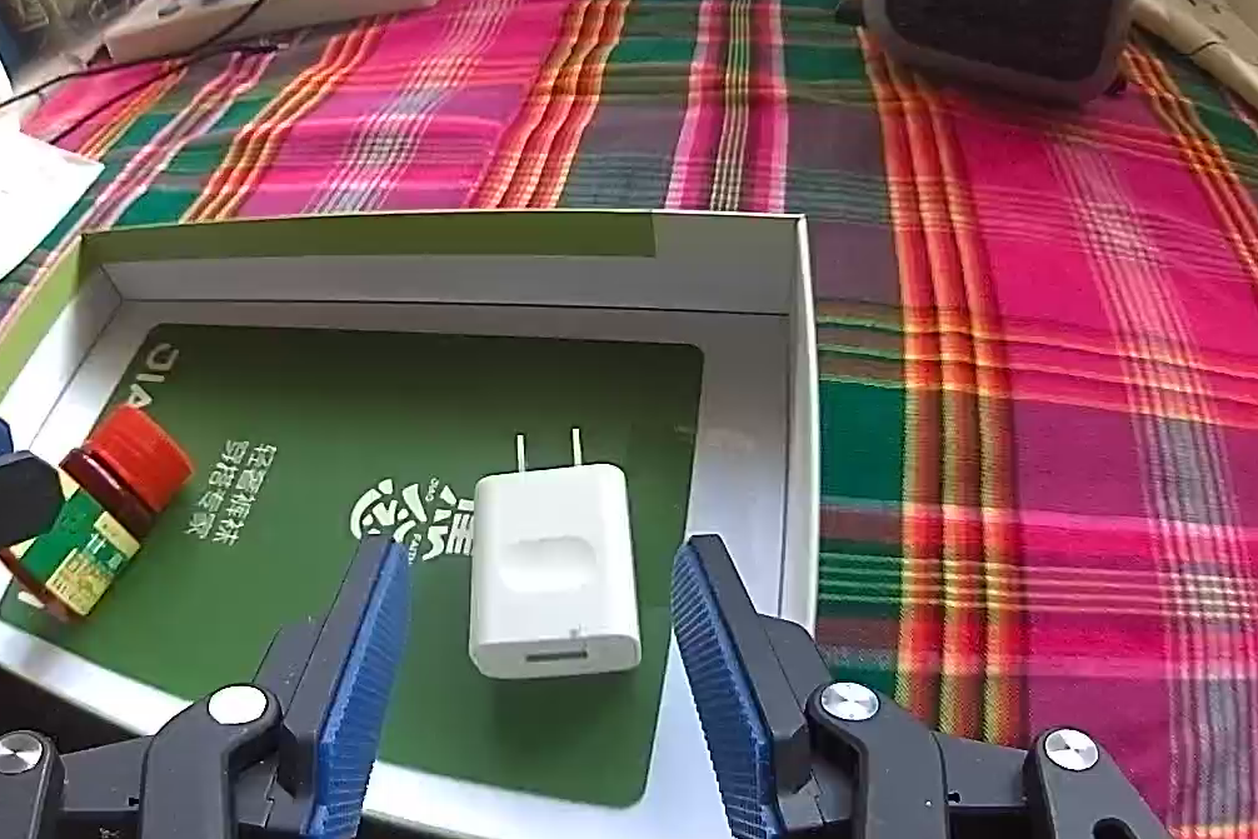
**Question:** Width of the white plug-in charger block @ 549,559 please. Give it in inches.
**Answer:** The breadth of the white plug-in charger block @ 549,559 is about 1.3 in.

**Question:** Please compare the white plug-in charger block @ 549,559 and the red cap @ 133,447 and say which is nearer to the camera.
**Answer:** In this photo, of the white plug-in charger block @ 549,559 and the red cap @ 133,447, the one closer to the camera is the white plug-in charger block.

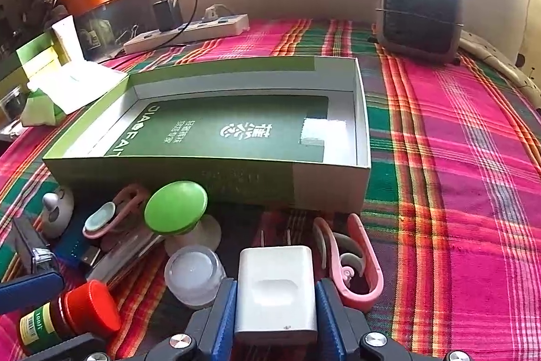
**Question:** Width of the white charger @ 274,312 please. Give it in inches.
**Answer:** The breadth of the white charger @ 274,312 is about 1.2 in.

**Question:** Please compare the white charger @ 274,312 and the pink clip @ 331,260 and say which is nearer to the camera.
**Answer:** In this photo, of the white charger @ 274,312 and the pink clip @ 331,260, the one closer to the camera is the white charger.

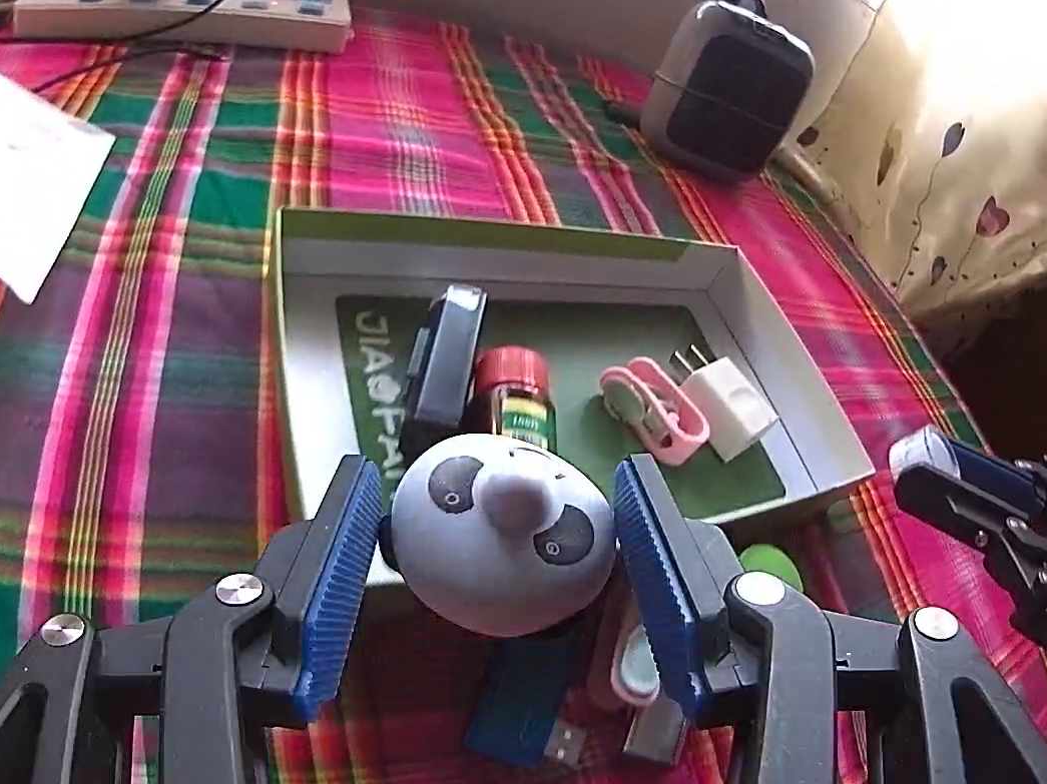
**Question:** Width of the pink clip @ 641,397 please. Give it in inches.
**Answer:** The breadth of the pink clip @ 641,397 is about 1.1 in.

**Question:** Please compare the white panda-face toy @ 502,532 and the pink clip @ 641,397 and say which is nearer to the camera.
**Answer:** In this photo, of the white panda-face toy @ 502,532 and the pink clip @ 641,397, the one closer to the camera is the white panda-face toy.

